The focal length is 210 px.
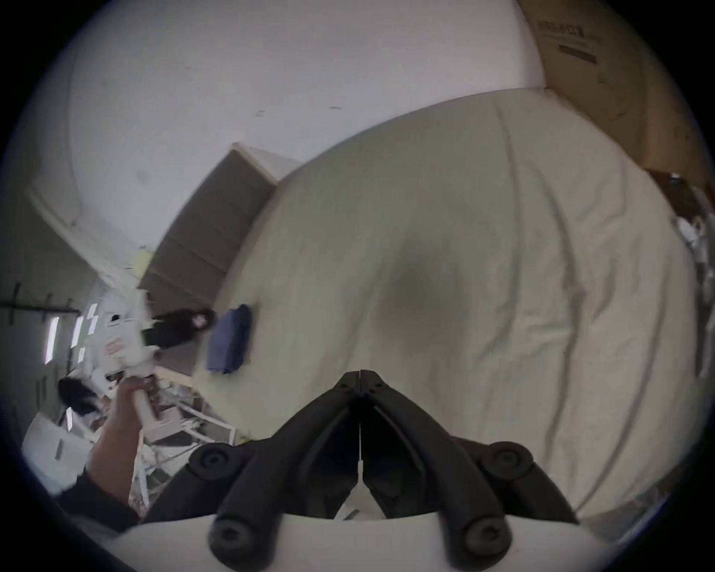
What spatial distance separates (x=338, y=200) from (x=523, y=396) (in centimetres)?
61.3

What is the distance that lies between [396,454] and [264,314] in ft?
1.75

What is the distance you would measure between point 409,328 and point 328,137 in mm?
1007

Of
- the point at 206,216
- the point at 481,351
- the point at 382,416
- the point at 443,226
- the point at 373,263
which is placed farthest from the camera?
the point at 206,216

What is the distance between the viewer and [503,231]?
11.16 inches

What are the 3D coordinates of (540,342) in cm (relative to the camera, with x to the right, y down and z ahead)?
(23.1, 7.1, 19.4)

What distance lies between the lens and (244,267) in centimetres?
76.1

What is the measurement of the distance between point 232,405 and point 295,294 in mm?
357

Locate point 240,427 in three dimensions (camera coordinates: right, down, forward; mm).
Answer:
(-290, 349, 394)

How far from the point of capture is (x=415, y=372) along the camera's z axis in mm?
269

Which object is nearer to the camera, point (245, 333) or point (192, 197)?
point (245, 333)

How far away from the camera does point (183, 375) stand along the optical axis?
63.3 cm

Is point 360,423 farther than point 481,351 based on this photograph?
No

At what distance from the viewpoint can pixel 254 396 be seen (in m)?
0.41

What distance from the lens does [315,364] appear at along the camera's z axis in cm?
36.4

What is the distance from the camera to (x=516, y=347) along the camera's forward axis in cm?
21.1

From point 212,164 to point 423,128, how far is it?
1.31 m

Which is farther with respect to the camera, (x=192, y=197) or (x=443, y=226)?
(x=192, y=197)

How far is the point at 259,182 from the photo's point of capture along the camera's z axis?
103.5 cm

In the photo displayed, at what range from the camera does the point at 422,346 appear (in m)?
0.28

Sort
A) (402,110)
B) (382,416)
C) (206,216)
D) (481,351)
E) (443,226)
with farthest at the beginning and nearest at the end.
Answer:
(206,216), (402,110), (443,226), (481,351), (382,416)

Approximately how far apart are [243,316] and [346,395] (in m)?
0.57

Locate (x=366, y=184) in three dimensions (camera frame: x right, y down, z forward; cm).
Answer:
(2.6, -28.5, 55.0)
